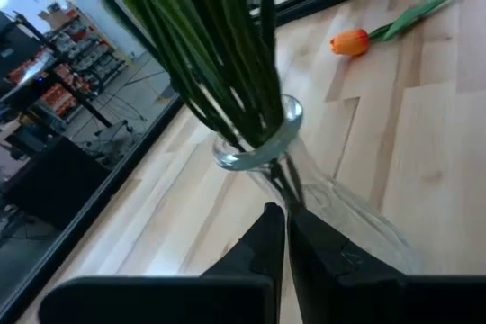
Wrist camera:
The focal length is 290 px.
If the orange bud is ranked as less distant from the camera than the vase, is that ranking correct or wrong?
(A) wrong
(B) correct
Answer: A
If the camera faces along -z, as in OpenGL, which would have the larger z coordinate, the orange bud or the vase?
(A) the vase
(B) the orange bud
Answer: A
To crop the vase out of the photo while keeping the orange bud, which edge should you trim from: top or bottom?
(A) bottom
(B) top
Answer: A
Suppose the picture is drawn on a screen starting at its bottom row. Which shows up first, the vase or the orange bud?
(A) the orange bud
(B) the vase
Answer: B
